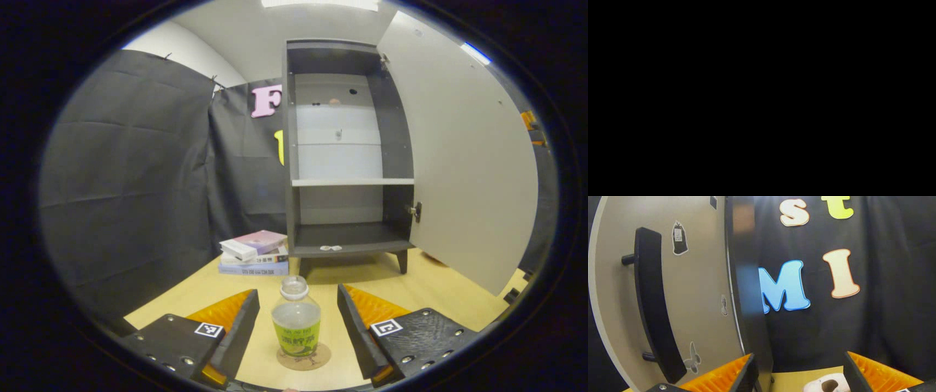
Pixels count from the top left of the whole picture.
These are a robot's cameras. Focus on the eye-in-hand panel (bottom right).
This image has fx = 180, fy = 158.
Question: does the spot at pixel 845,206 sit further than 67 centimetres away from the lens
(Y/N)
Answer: Y

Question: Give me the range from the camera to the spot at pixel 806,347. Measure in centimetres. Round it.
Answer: It's roughly 95 centimetres from the lens.

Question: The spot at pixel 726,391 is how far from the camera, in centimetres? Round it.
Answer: It's 10 centimetres away.

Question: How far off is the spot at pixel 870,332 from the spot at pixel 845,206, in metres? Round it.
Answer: It comes to 0.92 metres.

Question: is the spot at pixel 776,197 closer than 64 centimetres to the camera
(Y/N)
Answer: N

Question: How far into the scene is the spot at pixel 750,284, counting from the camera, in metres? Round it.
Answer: 0.56 metres or so.

